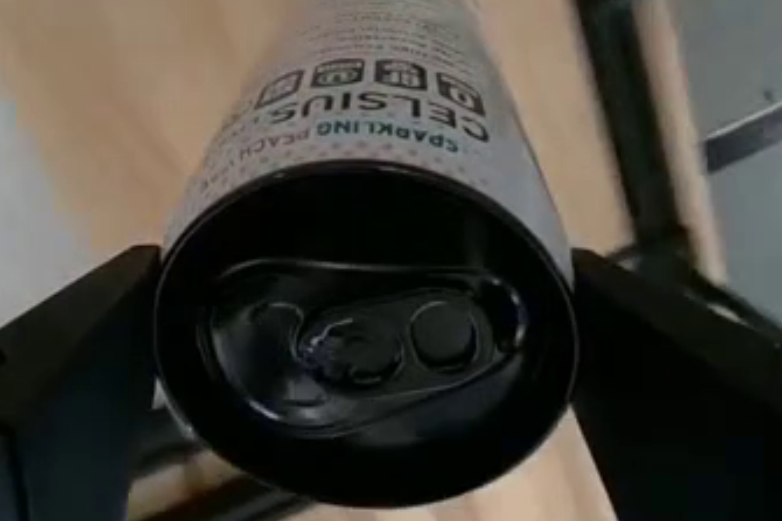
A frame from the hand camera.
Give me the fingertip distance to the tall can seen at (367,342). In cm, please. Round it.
2 cm in a straight line.

